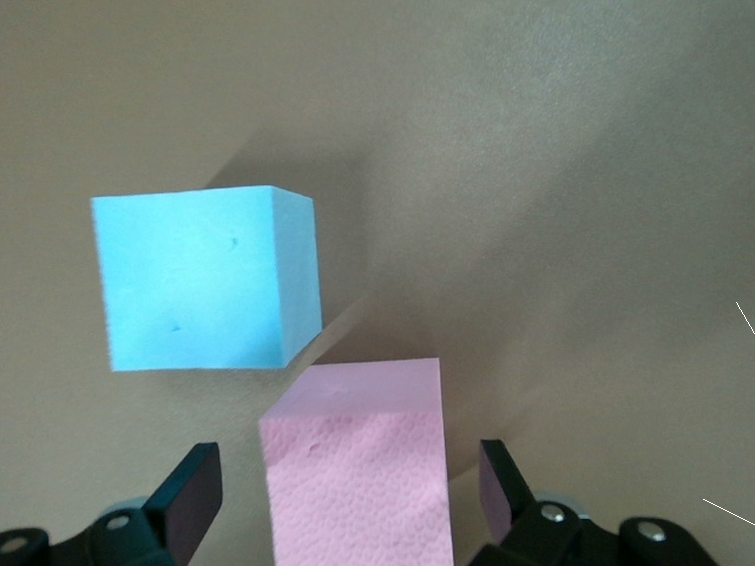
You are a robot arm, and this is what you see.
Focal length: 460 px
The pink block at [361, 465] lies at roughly 5.8 inches from the camera.
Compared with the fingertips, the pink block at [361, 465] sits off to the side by 0.2 inches to the right.
